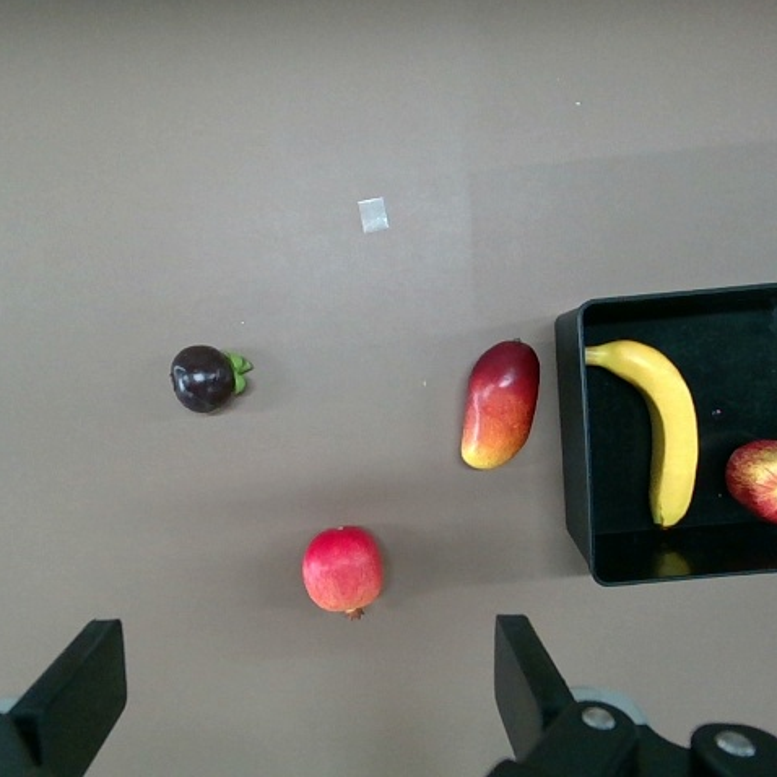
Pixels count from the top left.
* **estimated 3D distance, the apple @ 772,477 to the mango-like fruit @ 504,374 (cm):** 25.3
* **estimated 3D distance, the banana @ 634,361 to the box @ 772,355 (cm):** 15.6
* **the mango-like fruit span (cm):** 11.5
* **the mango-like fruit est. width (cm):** 6.1
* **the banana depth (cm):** 56.6
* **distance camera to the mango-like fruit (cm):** 55.8
